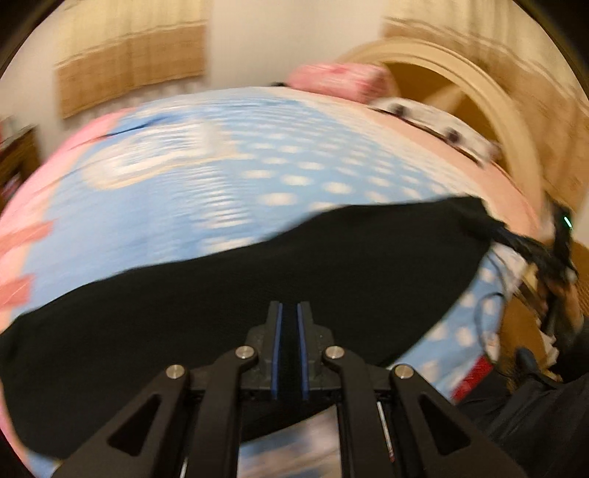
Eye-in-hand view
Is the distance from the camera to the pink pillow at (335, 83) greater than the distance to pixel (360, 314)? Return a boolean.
True
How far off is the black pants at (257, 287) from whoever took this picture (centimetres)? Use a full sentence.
Along the camera's viewing axis, the black pants at (257, 287) is 17.0 centimeters out.
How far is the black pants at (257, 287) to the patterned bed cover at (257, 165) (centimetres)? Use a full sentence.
The estimated distance from the patterned bed cover at (257, 165) to the black pants at (257, 287) is 23.9 centimeters.
